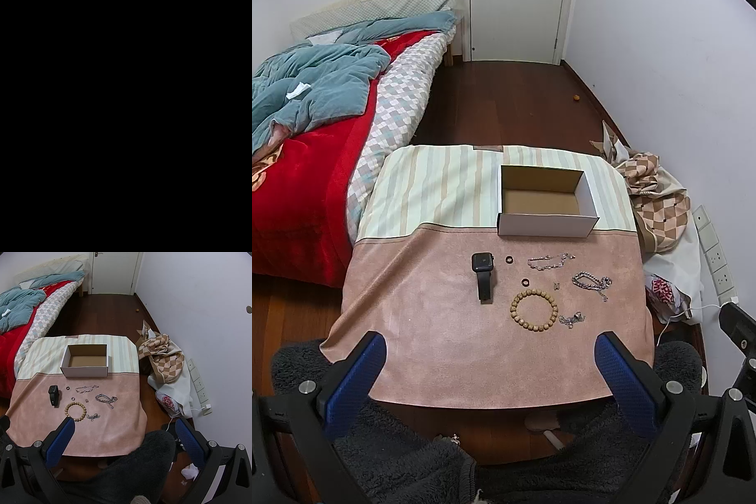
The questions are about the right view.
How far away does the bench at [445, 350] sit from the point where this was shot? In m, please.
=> about 0.374 m
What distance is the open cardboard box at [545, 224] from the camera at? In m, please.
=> about 0.448 m
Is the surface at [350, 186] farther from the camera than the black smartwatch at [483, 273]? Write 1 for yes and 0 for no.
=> 1
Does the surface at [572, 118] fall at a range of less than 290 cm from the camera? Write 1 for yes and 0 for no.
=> 1
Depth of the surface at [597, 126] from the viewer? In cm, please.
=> about 146.2 cm
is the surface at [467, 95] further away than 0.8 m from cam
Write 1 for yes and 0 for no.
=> 1
